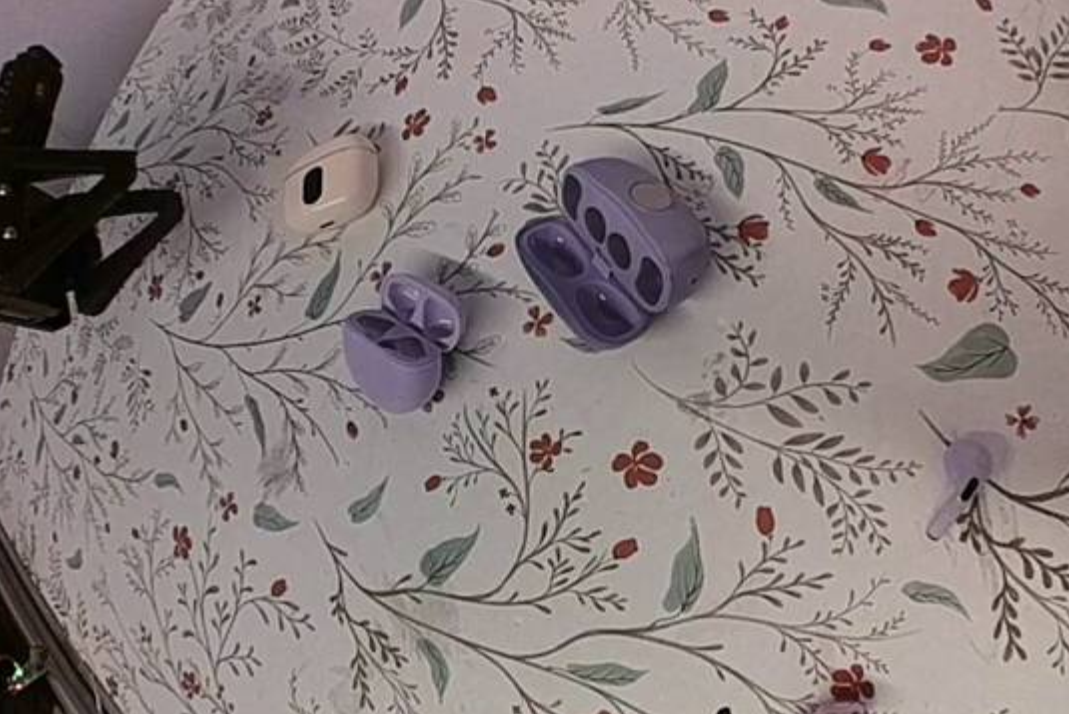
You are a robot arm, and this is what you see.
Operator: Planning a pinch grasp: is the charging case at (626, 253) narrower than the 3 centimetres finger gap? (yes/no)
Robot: No
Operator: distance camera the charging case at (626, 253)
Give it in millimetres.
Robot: Looks like 220 millimetres.
